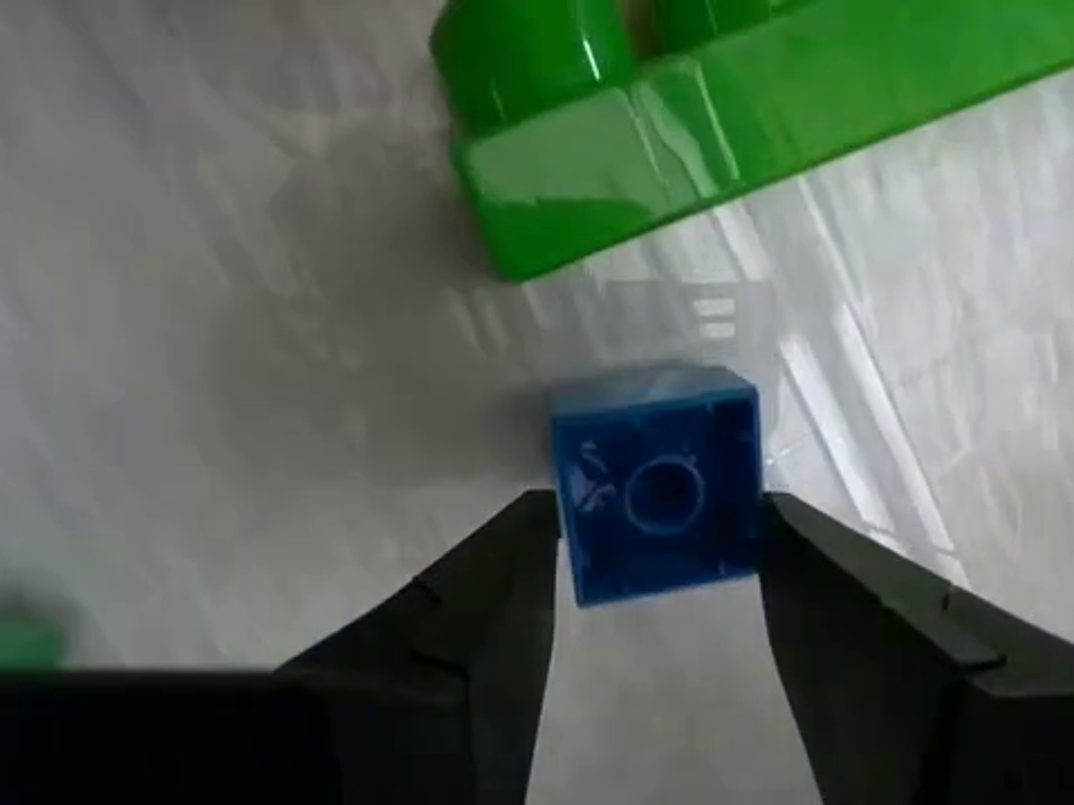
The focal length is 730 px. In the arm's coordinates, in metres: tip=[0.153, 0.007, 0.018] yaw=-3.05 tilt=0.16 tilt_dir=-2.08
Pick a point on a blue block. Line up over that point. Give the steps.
Blue block: pixel (660, 424)
Spot straight below the gripper: (662, 521)
Error right in the picture: about -0.001 m
Error up in the picture: about 0.015 m
Picture right, in the arm's axes = (cos(yaw), sin(yaw)) = (cos(-3.05), sin(-3.05)) = (-0.996, -0.091)
Picture up, in the arm's axes = (-sin(yaw), cos(yaw)) = (0.091, -0.996)
Move = error right * picture right + error up * picture up = -0.001 * (-0.996, -0.091) + 0.015 * (0.091, -0.996) = (0.002, -0.015) m
Goal = tip + move = (0.153, 0.007) + (0.002, -0.015) = (0.155, -0.008) m
Distance to move = sqrt(0.002^2 + (-0.015)^2) = 0.015 m
Lined up before moving (within 0.02 m)? 0.015 < 0.02, so yes
